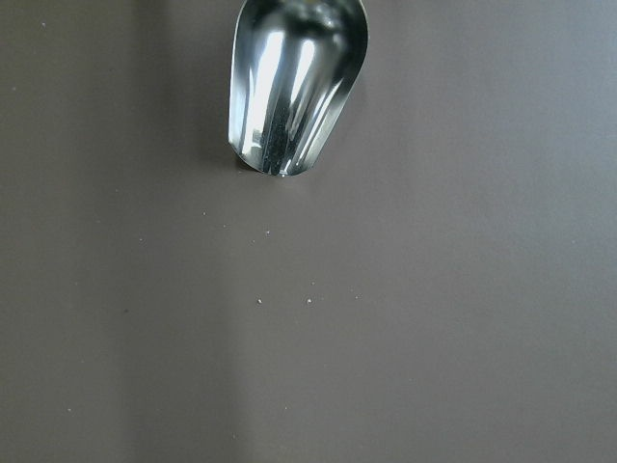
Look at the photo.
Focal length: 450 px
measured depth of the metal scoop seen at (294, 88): 340 mm
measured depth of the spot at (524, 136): 367 mm
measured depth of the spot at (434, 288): 363 mm
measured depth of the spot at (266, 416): 358 mm
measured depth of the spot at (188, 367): 356 mm
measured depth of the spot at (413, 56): 365 mm
